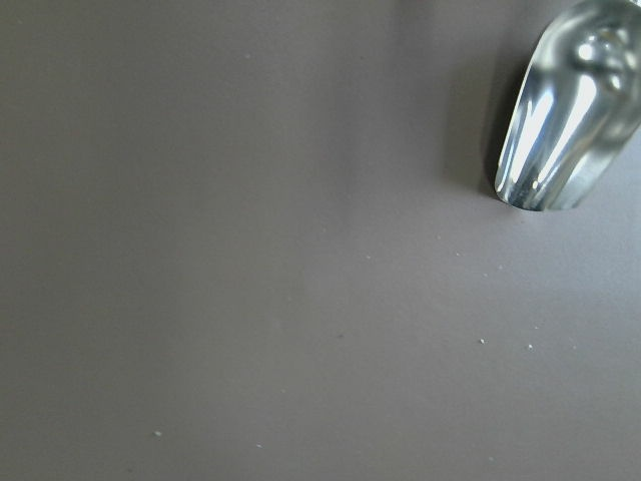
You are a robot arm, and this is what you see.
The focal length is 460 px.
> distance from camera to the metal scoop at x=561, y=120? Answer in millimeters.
The camera is 327 millimeters from the metal scoop at x=561, y=120.
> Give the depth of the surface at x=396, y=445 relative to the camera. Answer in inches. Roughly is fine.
Its depth is about 13 inches.
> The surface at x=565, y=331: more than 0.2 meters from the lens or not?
yes
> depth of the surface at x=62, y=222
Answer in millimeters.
Approximately 287 millimeters.
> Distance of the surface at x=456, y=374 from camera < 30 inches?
yes
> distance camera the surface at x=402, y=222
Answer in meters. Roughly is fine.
Looks like 0.33 meters.
